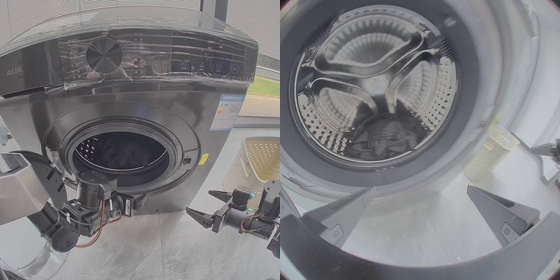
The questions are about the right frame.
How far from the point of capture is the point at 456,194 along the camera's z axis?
508 mm

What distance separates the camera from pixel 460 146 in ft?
0.645

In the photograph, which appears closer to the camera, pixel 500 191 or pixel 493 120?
pixel 493 120

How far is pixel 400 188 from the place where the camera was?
0.718ft

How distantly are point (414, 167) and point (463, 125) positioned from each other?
146mm

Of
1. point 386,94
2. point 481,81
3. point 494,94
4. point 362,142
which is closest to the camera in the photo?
point 481,81

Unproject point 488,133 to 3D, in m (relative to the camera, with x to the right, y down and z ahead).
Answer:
(0.183, -0.016, 0.218)

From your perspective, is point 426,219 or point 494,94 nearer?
point 494,94

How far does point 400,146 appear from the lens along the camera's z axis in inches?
10.41

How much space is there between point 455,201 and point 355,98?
0.696m

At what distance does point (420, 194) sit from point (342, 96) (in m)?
0.452

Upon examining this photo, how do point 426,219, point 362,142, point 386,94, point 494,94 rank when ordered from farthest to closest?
point 426,219, point 386,94, point 362,142, point 494,94

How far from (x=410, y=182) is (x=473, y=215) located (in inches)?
20.06

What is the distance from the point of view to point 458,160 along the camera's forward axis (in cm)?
25.0

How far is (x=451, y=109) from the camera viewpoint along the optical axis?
185 mm

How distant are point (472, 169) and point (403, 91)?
0.619 m

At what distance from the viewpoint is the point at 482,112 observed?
0.501ft

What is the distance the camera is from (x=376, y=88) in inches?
11.14

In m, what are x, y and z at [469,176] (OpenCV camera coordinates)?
(0.356, 0.261, 0.604)

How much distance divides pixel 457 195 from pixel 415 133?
0.486 m

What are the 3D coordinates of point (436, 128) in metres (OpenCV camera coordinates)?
(0.041, -0.029, 0.241)

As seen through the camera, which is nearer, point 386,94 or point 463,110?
point 463,110

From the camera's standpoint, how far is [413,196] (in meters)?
0.304
